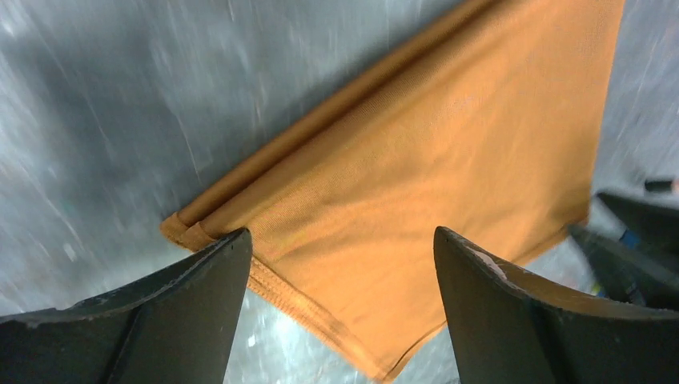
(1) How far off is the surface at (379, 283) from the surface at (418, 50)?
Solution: 14.3 centimeters
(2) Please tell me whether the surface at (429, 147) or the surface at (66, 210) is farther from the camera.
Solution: The surface at (429, 147)
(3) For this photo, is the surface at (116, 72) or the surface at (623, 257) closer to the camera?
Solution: The surface at (116, 72)
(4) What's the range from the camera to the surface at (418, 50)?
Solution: 14.5 centimeters
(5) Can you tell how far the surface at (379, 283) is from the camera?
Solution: 22.4 centimeters
